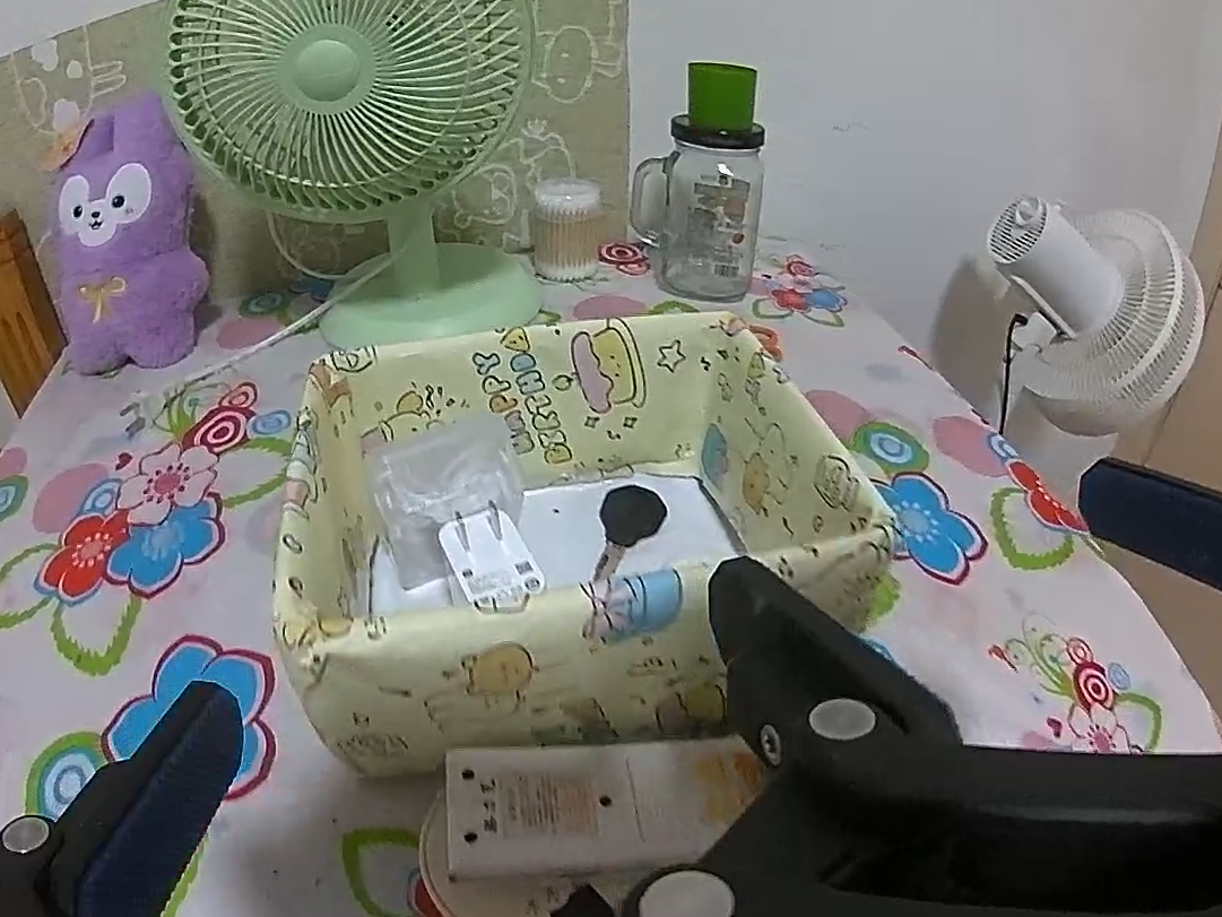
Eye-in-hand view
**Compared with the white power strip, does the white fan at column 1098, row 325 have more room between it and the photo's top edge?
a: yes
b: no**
b

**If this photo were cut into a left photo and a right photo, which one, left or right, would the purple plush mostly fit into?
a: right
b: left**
b

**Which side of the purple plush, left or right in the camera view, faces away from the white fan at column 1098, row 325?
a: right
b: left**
b

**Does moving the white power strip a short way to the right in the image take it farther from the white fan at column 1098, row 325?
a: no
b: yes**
a

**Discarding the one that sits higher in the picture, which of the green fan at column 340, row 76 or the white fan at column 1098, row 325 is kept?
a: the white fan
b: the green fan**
a

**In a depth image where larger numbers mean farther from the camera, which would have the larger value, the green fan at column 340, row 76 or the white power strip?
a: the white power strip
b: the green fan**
b

